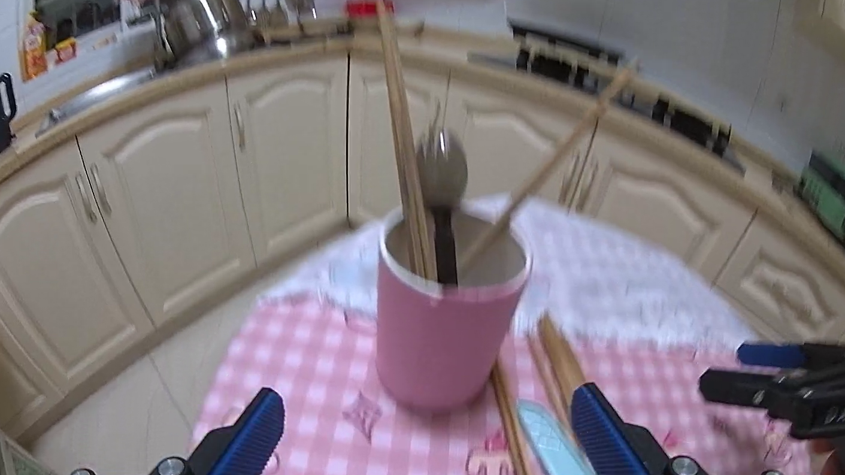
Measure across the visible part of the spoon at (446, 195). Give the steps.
Physical size ≈ 2.3 cm
Endpoints: (423, 198), (464, 193)
Apparent size = sqrt((464 - 423)^2 + (198 - 193)^2) = 41 px
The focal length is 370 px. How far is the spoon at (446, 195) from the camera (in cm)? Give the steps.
Distance from the camera = focal length * physical size / apparent size = 370 * 2.3 / 41 = 20.8 cm
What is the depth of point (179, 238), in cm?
89.4
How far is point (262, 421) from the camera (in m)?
0.094
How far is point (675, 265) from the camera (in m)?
0.389
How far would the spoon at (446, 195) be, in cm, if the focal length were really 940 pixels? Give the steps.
Distance from the camera = focal length * physical size / apparent size = 940 * 2.3 / 41 = 52.7 cm
